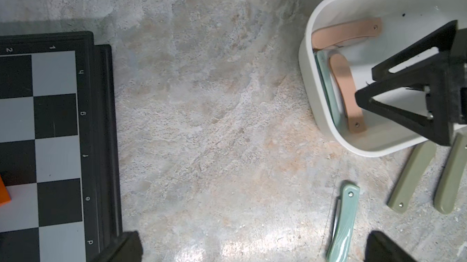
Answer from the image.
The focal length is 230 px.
- tool tip to the chessboard at (13, 115) along axis: 13.6 centimetres.
- the chessboard at (13, 115) left/right from fingers: Left by 22.9 centimetres.
